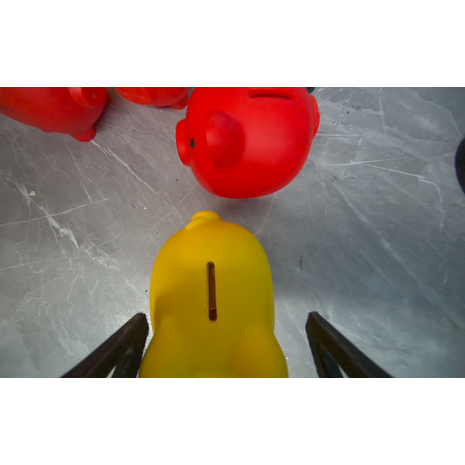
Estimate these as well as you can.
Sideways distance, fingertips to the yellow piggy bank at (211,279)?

The arm's lateral step to align the jaws with the yellow piggy bank at (211,279) is 10 mm to the left.

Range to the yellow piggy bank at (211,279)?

Looking through the camera, the yellow piggy bank at (211,279) is about 98 mm away.

